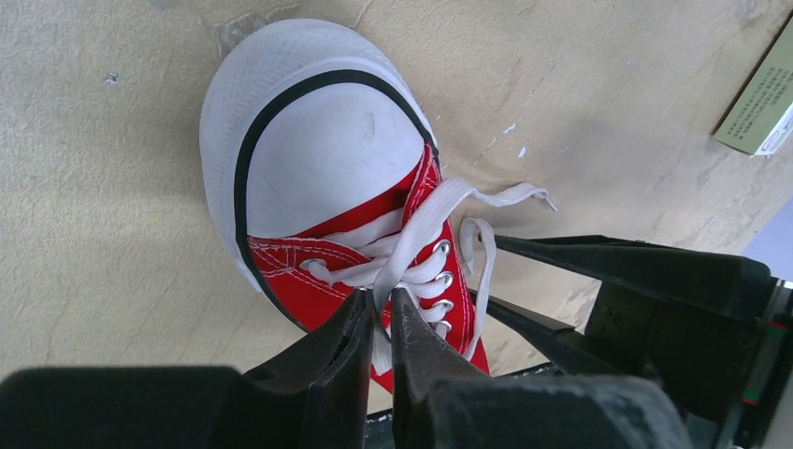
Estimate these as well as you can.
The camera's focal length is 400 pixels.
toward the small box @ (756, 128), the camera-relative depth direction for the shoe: farther
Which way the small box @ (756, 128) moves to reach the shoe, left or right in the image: left.
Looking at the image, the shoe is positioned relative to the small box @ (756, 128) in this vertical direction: down.
